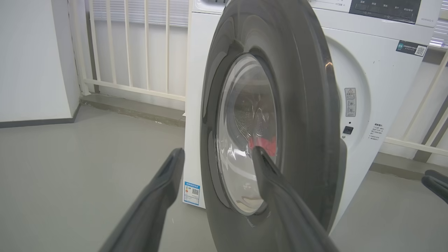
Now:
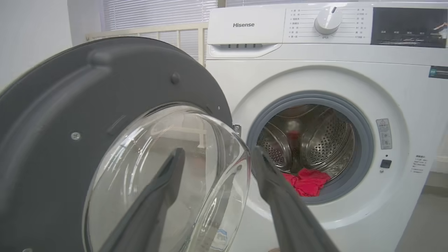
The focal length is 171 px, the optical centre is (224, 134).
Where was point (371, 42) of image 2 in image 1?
[349, 11]
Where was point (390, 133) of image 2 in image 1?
[355, 101]
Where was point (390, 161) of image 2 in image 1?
[351, 128]
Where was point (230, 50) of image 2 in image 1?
[216, 5]
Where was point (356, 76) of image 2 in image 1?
[332, 44]
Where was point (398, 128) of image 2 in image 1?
[363, 98]
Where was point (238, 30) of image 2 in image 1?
out of view
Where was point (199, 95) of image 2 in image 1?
moved
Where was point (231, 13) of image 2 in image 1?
out of view
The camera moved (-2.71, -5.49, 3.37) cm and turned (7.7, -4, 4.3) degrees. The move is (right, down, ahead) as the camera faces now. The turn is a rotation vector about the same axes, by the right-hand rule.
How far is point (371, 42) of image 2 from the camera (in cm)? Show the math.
Match in image 1: (349, 11)
Lens distortion: too large to triangulate
Estimated depth ≈ 36.9 cm
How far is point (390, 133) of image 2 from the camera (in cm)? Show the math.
Match in image 1: (355, 101)
Lens distortion: too large to triangulate
Estimated depth ≈ 41.7 cm
